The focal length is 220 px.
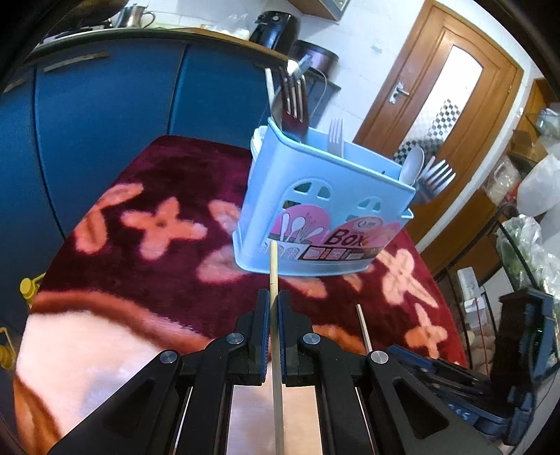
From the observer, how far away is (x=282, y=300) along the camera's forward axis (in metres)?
0.107

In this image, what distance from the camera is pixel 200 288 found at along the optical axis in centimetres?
18.1

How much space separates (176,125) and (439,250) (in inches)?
61.59

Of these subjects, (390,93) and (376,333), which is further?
(390,93)

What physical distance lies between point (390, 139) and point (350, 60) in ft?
2.118

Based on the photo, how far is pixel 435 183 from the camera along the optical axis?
16.3 cm

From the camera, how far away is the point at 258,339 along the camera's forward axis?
0.079m

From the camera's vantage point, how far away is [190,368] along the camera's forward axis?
6.5 centimetres

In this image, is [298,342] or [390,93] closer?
[298,342]

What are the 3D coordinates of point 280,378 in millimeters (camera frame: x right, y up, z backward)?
(3, -74, -98)

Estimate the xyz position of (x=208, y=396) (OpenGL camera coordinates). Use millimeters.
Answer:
(-20, -46, -48)

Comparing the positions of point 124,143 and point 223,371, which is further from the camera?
point 124,143

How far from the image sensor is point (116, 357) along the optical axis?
4.23 inches

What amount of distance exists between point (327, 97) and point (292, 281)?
1468 millimetres

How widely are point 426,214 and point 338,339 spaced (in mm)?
1580

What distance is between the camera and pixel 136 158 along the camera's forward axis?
289mm

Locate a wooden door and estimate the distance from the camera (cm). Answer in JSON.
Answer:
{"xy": [438, 105], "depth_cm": 91.3}

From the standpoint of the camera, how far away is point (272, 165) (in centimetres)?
14.9
